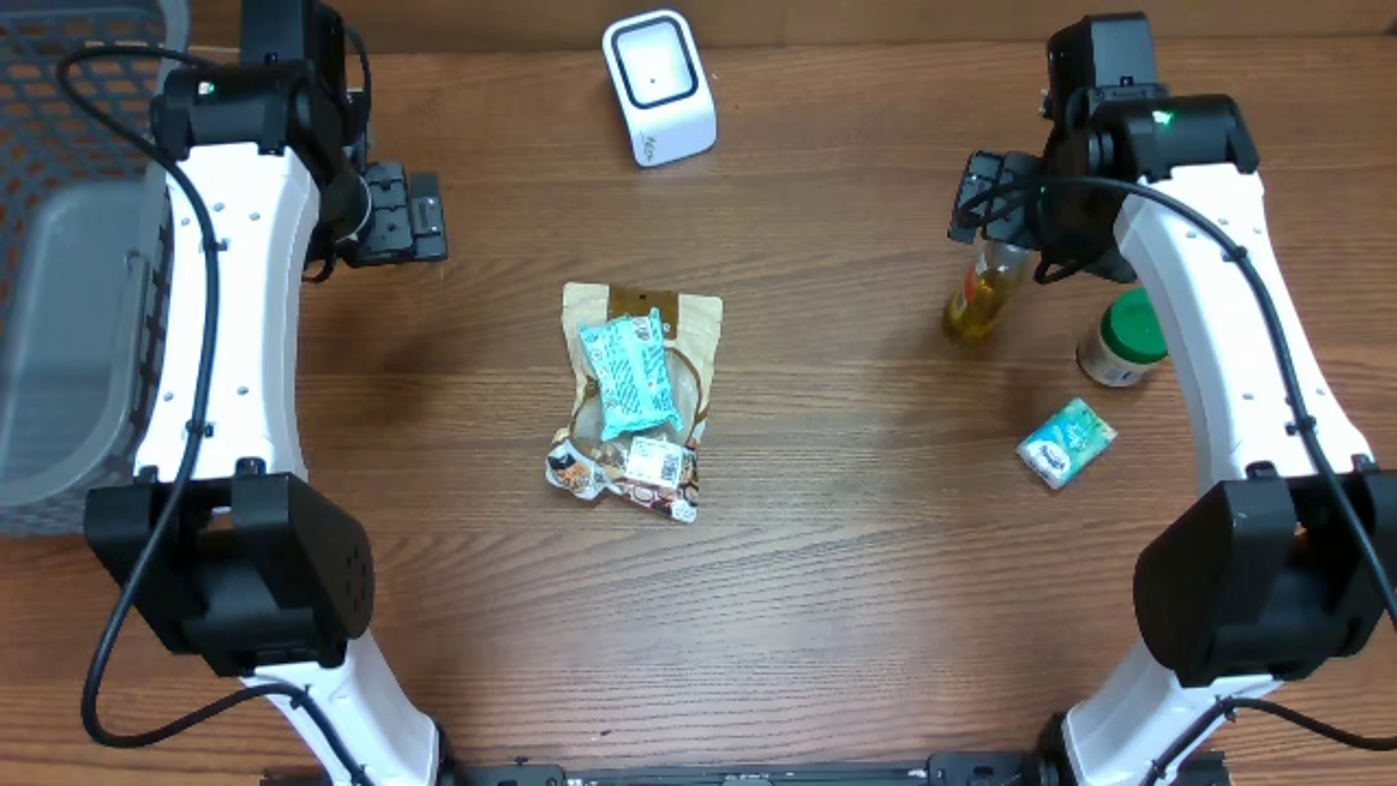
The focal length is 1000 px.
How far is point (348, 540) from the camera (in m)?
0.506
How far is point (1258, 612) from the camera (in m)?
0.461
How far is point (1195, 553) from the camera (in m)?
0.465
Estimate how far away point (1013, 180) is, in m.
0.723
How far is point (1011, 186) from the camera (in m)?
0.723
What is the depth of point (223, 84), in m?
0.518
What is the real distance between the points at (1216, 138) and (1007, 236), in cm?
19.8
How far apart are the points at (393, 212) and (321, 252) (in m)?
0.056
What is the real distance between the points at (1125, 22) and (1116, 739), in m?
0.439
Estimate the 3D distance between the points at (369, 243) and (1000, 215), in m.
0.450
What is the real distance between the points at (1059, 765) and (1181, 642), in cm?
25.5
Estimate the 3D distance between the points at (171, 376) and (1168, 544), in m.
0.484
